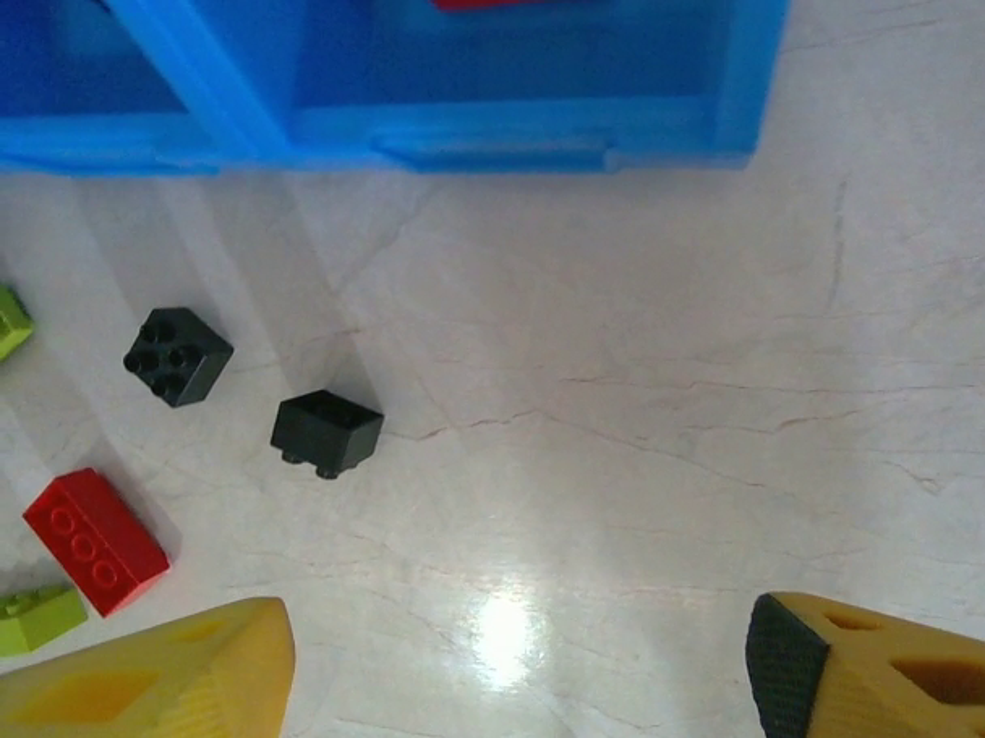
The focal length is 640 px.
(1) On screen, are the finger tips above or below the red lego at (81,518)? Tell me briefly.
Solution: The finger tips appear below the red lego at (81,518) in the photo.
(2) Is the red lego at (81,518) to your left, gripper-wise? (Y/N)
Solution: Y.
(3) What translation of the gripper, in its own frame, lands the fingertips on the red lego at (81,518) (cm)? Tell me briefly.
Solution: You'd move 20.3 centimeters left, 11.2 centimeters down and 17.0 centimeters forward.
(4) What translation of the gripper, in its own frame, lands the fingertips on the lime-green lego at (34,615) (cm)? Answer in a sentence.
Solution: The gripper should go 23.5 centimeters left, 16.2 centimeters down and 15.9 centimeters forward.
